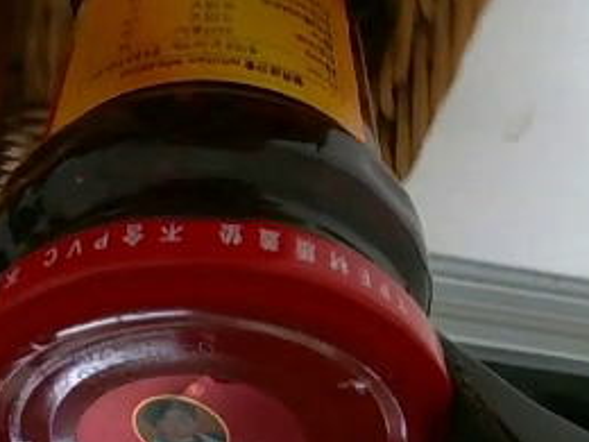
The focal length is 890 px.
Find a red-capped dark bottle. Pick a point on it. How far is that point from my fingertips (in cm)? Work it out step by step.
Where the fingertips would meet: at (209, 346), depth ≈ 14.9 cm
Red-capped dark bottle: at (202, 53), depth ≈ 12.5 cm
Forward = object depth − fingertip depth = 12.5 − 14.9 = -2.4 cm
Right of the fingertips ≈ 0.0 cm
Down from the fingertips ≈ -4.4 cm
Distance = √(forward² + right² + down²) = √((-2.4)² + 0.0² + (-4.4)²) = 5.0 cm
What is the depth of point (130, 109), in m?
0.115
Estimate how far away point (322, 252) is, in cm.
9.7
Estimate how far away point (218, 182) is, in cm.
10.2
